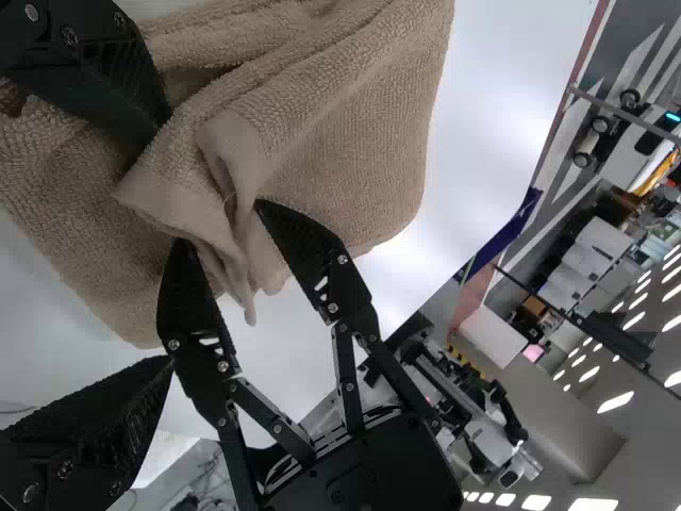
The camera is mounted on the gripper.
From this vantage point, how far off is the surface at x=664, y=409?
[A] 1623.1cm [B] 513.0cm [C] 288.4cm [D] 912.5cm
B

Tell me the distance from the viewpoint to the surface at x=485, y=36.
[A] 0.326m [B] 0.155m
A

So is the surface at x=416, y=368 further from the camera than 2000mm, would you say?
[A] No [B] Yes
B

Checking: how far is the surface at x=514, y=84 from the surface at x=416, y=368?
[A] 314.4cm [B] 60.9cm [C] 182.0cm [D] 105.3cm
A

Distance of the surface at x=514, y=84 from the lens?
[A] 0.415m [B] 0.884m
A

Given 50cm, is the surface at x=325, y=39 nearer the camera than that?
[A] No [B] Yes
B

